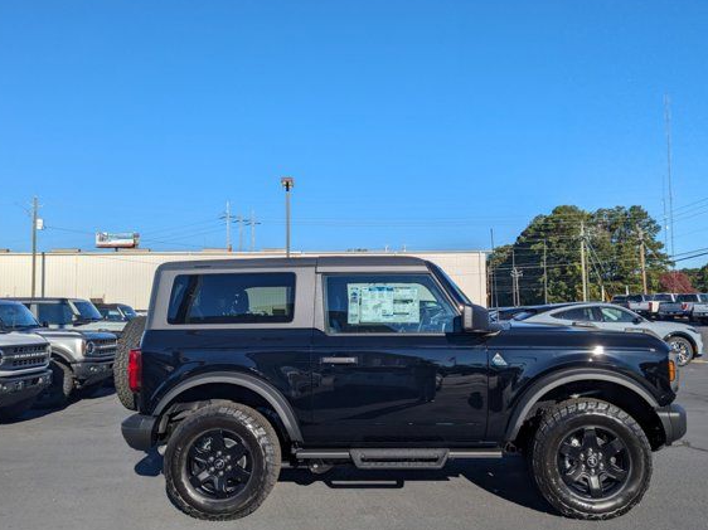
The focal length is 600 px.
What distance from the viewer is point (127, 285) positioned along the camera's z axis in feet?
161

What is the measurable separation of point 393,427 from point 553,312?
9.87 m

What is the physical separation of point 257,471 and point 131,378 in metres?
1.29

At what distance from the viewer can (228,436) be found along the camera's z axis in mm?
4850

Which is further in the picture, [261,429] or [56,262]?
[56,262]

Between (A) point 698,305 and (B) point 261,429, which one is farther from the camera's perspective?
(A) point 698,305

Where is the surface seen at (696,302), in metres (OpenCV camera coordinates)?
(22.18, 2.46, 38.52)

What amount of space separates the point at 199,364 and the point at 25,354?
4.90 m

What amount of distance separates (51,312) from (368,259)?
11.1 metres

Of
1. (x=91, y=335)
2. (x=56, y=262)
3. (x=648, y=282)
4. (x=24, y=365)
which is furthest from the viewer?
(x=648, y=282)

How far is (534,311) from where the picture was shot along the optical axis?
13.8 metres

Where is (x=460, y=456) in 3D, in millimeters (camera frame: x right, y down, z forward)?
(845, 1519, 4745)

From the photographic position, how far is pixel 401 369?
471 centimetres

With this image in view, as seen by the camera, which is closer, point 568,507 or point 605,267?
point 568,507

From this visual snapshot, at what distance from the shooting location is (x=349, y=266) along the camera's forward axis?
5091 mm

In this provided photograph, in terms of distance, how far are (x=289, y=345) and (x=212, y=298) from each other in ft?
2.73

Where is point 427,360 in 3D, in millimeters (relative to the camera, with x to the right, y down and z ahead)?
(581, 755, 4715)

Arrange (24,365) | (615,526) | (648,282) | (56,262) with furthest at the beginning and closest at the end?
1. (648,282)
2. (56,262)
3. (24,365)
4. (615,526)

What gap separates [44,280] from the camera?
158 ft

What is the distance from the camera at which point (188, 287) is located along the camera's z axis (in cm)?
517

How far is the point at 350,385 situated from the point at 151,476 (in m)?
2.58

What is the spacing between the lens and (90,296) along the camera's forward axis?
49.5 meters

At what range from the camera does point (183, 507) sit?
15.6 ft
